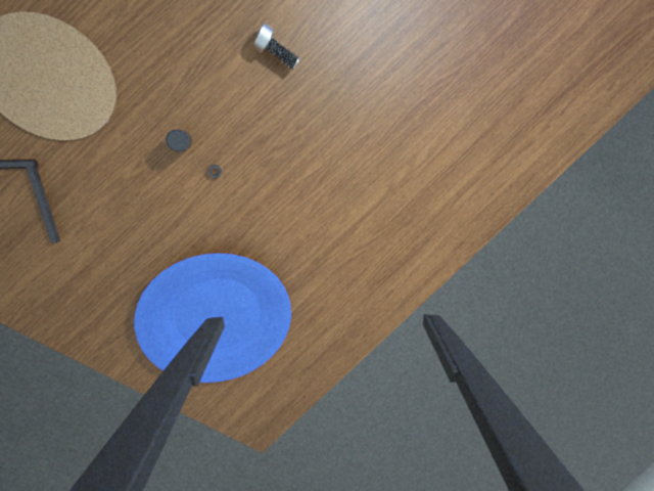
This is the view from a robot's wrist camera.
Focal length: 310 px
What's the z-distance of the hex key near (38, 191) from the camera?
~298 millimetres
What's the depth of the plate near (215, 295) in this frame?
~388 millimetres
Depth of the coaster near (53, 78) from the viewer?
~277 millimetres
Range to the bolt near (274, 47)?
~305 millimetres
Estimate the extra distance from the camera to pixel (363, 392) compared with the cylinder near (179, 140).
~1177 millimetres
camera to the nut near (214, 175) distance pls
~339 millimetres
